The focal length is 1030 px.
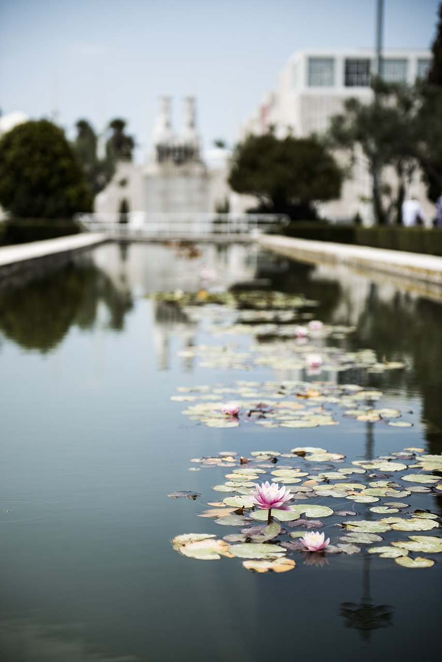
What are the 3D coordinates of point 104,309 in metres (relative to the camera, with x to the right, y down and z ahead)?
(-1.51, -0.29, 13.44)

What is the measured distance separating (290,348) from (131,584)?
238 inches

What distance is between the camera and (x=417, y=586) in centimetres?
328

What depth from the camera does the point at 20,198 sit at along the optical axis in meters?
41.0

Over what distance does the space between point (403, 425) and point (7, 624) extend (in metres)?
3.35

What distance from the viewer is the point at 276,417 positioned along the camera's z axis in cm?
610

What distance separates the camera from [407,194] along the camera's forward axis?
72375 millimetres

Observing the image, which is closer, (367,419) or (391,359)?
(367,419)

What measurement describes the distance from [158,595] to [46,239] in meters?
35.7

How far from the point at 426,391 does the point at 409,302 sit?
23.8 ft

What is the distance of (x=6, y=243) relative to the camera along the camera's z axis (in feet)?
110

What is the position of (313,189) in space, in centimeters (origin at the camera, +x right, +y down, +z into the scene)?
(433, -660, 4806)

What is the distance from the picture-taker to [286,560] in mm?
3484

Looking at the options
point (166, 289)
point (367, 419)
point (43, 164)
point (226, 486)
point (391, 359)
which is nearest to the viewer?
point (226, 486)

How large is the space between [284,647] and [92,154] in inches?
2509

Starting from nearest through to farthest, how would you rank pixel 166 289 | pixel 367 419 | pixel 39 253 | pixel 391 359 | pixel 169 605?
pixel 169 605 → pixel 367 419 → pixel 391 359 → pixel 166 289 → pixel 39 253

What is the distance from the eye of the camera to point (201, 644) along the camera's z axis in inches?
112

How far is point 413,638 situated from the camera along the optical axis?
289 centimetres

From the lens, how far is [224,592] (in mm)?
3213

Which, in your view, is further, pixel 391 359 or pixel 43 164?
pixel 43 164

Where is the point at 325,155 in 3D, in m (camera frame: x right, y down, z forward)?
(4.93, -8.28, 48.75)

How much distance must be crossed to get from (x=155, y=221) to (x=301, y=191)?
51.7ft

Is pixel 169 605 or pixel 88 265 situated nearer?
pixel 169 605
